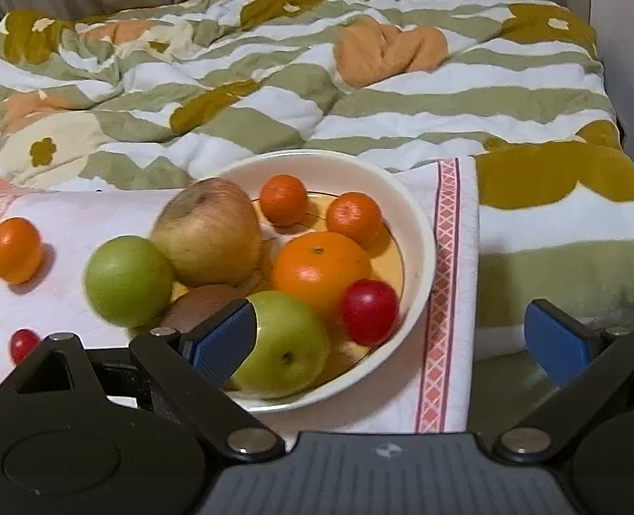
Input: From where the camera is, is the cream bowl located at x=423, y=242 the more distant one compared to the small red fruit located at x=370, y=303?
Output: Yes.
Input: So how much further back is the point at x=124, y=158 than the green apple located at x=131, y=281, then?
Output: 52.9 cm.
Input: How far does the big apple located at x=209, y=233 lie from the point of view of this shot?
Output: 26.8 cm.
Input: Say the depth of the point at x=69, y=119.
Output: 84.6 cm.
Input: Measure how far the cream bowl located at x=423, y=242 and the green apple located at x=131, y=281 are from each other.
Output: 16.8 cm.
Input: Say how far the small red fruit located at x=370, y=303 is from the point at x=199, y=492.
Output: 18.5 cm.
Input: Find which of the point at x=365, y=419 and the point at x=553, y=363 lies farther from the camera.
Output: The point at x=365, y=419.
